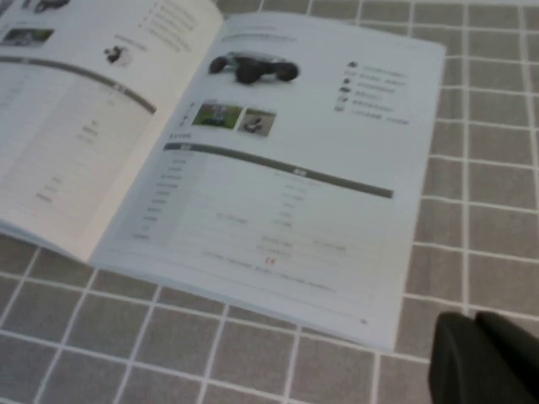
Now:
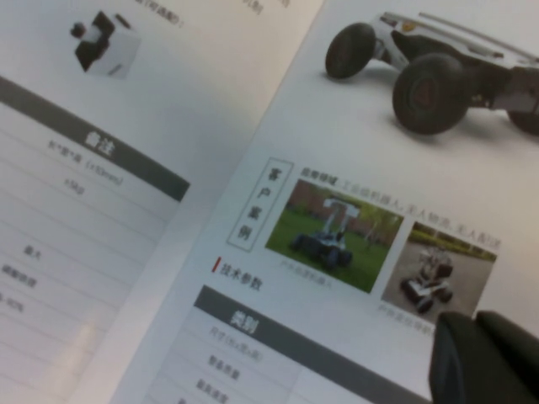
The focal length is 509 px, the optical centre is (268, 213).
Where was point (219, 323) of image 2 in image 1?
[175, 150]
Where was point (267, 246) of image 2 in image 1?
[192, 124]
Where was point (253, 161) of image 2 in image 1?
[181, 102]
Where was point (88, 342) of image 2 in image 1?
[119, 159]
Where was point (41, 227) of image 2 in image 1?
[98, 115]
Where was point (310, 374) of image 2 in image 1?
[213, 155]
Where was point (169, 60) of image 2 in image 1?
[145, 63]
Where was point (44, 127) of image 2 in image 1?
[97, 81]
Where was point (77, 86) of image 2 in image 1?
[110, 69]
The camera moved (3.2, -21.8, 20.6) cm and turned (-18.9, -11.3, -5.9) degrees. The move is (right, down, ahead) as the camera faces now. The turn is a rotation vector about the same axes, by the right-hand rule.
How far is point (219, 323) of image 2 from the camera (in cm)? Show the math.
Match in image 1: (175, 150)
Lens distortion: small
Without the rotation = (175, 150) rotated by (18.9, 11.3, 5.9) degrees = (290, -38)
Shift in y = -38 - 323 = -361 px
Pixels from centre = -38 - 213 = -251 px
Depth = (focal length × move down - pixels from centre × move ahead) / shift = (509 × (-21.8) - (-251) × 20.6) / (-361) = (-11096.2 - (-5170.6)) / (-361) = -5925.6 / (-361) = 16.4 cm
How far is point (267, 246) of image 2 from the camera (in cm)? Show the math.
Match in image 1: (192, 124)
Lens distortion: small
Without the rotation = (192, 124) rotated by (18.9, 11.3, 5.9) degrees = (311, -69)
Shift in y = -69 - 246 = -315 px
Pixels from centre = -69 - 213 = -282 px
Depth = (focal length × move down - pixels from centre × move ahead) / shift = (509 × (-21.8) - (-282) × 20.6) / (-315) = (-11096.2 - (-5809.2)) / (-315) = -5287 / (-315) = 16.8 cm
